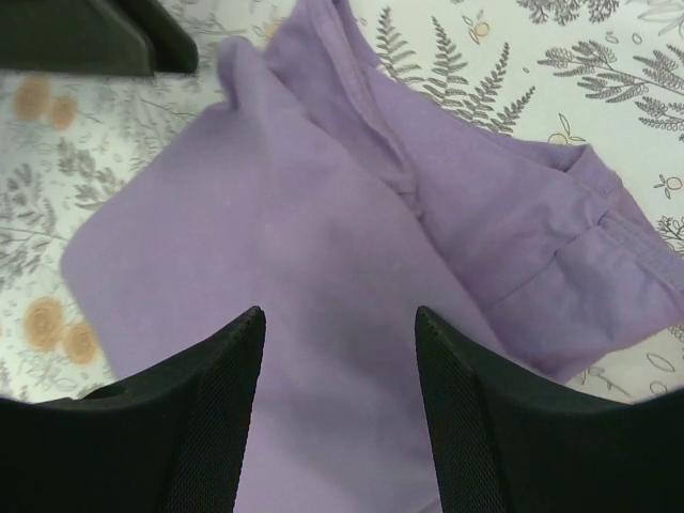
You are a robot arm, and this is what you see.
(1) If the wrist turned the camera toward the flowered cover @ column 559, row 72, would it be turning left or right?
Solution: right
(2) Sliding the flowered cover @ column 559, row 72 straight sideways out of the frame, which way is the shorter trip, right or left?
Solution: right
